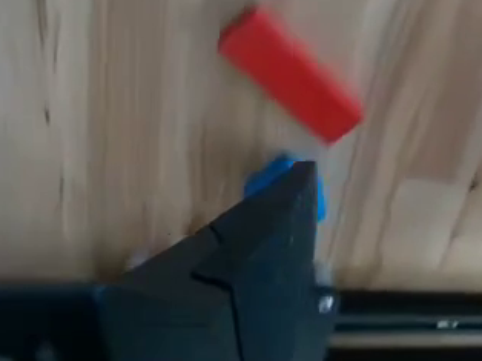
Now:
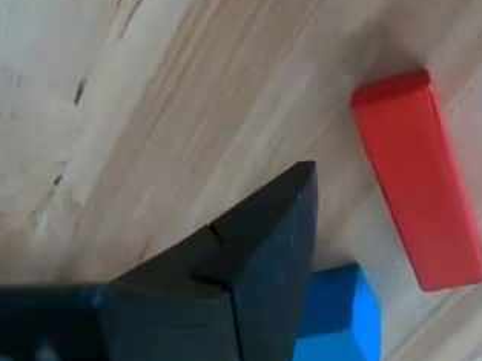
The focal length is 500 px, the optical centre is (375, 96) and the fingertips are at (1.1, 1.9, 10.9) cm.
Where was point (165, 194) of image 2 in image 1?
[136, 162]
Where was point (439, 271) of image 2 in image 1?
[330, 125]
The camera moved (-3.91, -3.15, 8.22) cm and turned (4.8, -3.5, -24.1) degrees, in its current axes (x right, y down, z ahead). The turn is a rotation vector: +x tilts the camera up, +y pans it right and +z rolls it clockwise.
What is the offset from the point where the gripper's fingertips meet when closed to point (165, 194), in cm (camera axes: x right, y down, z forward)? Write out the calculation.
Match in image 1: (136, 162)
Lens distortion: small
Without the rotation = (136, 162) rotated by (-4.8, 3.5, 24.1) degrees = (156, 106)
Disparity in y = 106 - 194 = -88 px
Pixels from centre = 106 - 96 = 10 px
Depth = (focal length · move down - pixels from centre · move ahead) / disparity = (500 · (-3.15) - 10 · 8.22) / (-88) = (-1575 - 82.2) / (-88) = -1657.2 / (-88) = 18.8 cm
Right of the camera = (x - centre x) · depth / focal length = (165 - 375) · 18.8 / 500 = -7.9 cm
Down from the camera = (y - centre y) · depth / focal length = (194 - 96) · 18.8 / 500 = 3.7 cm
Offset = (right, down, depth) - fingertips = (-7.9, 3.7, 18.8) - (1.1, 1.9, 10.9) = (-9.0, 1.8, 7.9) cm
Would the fingertips close on that exact spot? no
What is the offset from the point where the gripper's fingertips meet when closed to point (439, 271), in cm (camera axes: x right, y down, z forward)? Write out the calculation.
Match in image 1: (330, 125)
Lens distortion: small
Without the rotation = (330, 125) rotated by (-4.8, 3.5, 24.1) degrees = (343, 151)
Disparity in y = 151 - 271 = -120 px
Pixels from centre = 151 - 96 = 55 px
Depth = (focal length · move down - pixels from centre · move ahead) / disparity = (500 · (-3.15) - 55 · 8.22) / (-120) = (-1575 - 452.1) / (-120) = -2027.1 / (-120) = 16.9 cm
Right of the camera = (x - centre x) · depth / focal length = (439 - 375) · 16.9 / 500 = 2.2 cm
Down from the camera = (y - centre y) · depth / focal length = (271 - 96) · 16.9 / 500 = 5.9 cm
Offset = (right, down, depth) - fingertips = (2.2, 5.9, 16.9) - (1.1, 1.9, 10.9) = (1.1, 4.0, 6.0) cm
Would the fingertips close on that exact spot? no
